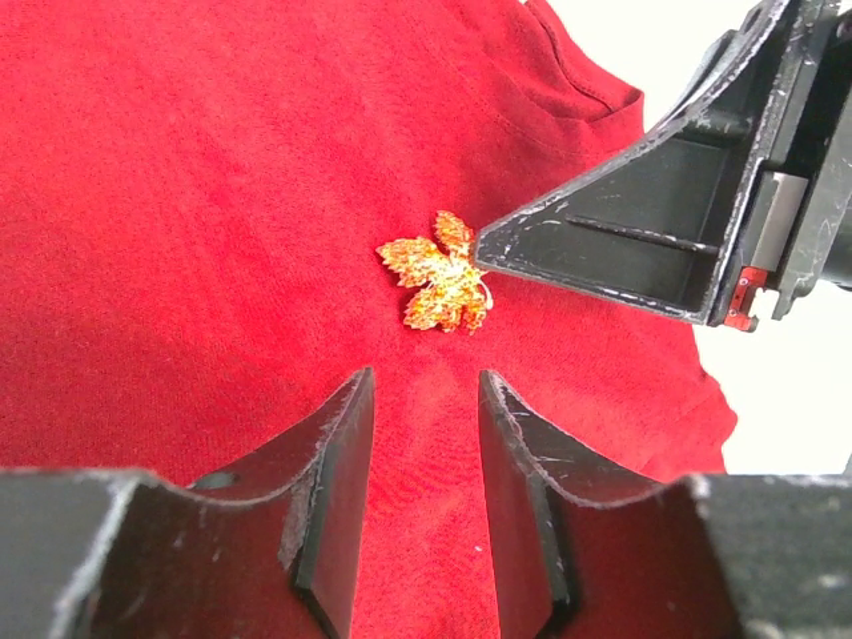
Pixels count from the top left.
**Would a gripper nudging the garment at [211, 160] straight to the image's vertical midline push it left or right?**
Right

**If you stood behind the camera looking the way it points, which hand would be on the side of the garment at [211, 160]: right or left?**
Left

